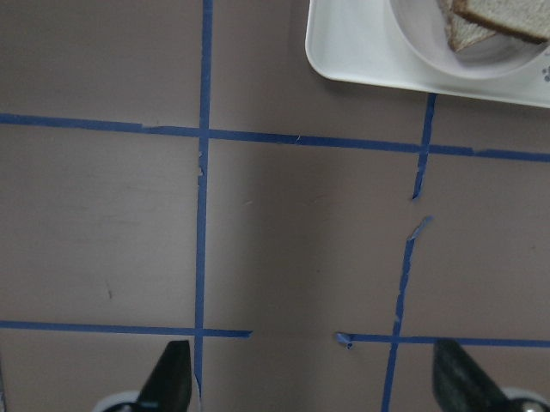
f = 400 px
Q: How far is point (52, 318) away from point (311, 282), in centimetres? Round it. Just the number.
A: 31
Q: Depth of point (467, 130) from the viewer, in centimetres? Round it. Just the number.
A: 43
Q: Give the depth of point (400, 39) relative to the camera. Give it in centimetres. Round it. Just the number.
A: 41
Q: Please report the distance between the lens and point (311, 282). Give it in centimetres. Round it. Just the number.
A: 47
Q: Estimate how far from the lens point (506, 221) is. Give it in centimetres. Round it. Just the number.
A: 45
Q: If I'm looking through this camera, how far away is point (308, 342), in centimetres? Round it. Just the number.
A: 49
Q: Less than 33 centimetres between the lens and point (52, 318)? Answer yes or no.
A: no
